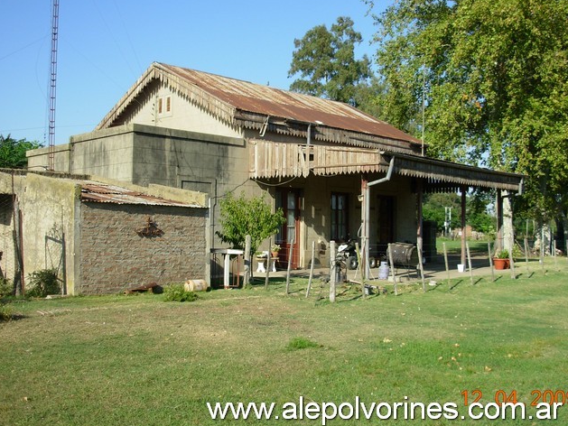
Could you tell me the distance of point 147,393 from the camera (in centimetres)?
609

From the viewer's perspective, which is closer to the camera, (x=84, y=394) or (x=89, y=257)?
(x=84, y=394)

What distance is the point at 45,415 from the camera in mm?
5462

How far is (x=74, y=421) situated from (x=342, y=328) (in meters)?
5.26

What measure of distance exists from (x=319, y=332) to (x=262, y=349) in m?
1.53

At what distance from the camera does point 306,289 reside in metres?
14.4

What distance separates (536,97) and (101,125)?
1749 cm

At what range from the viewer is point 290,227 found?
19886mm

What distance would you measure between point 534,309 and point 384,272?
442 cm

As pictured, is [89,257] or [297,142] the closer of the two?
[89,257]

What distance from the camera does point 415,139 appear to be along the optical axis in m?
26.8

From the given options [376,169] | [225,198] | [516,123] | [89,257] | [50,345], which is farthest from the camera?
[516,123]

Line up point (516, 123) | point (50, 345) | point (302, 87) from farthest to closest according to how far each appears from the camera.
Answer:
point (302, 87) > point (516, 123) > point (50, 345)

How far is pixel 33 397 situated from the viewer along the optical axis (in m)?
5.92

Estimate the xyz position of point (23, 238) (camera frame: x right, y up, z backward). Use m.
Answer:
(-6.06, -0.60, -14.38)

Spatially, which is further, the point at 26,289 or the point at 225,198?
the point at 225,198

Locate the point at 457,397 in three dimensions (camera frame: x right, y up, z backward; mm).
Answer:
(1743, -1856, -6157)

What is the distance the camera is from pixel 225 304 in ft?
39.4

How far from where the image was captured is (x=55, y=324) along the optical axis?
31.3ft

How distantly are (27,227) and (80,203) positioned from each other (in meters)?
2.52

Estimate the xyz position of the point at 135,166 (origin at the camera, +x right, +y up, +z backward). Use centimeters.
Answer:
(-392, 123, -1632)

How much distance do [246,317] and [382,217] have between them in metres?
13.8

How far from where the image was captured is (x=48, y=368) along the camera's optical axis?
6930mm
